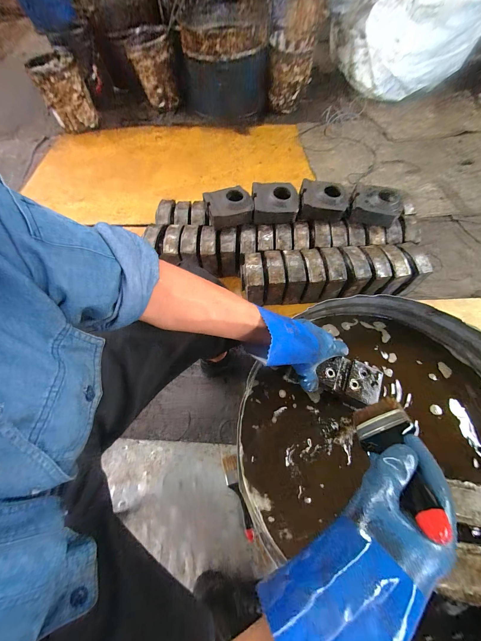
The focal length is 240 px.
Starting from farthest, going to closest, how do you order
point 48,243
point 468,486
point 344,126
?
point 344,126 → point 468,486 → point 48,243

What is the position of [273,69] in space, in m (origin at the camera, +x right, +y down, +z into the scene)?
(0.226, -1.696, 1.592)

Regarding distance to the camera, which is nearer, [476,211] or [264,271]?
[264,271]

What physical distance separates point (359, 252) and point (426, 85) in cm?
205.6

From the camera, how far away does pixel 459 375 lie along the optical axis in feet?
1.757

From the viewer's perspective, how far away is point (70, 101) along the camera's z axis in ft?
5.951

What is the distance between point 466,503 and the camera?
378 millimetres

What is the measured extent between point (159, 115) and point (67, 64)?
630 millimetres

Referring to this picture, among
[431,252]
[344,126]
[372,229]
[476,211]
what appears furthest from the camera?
[344,126]

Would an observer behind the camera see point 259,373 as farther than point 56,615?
Yes

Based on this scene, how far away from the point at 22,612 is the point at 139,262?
0.331 m

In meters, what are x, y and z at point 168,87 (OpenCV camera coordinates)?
(-0.529, -1.712, 1.737)

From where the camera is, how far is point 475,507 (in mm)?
373

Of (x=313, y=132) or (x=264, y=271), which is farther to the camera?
(x=313, y=132)

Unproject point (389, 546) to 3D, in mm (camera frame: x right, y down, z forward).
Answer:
(123, 185, 194)

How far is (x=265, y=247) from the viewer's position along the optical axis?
3.150 feet

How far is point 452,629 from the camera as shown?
0.373 metres

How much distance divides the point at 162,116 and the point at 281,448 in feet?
8.465

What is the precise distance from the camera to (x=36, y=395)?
0.218m

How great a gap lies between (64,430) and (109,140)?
2.257 meters

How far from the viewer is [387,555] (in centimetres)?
19.2

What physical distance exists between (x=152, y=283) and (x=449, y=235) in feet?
5.128

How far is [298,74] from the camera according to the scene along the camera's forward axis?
165.8 cm
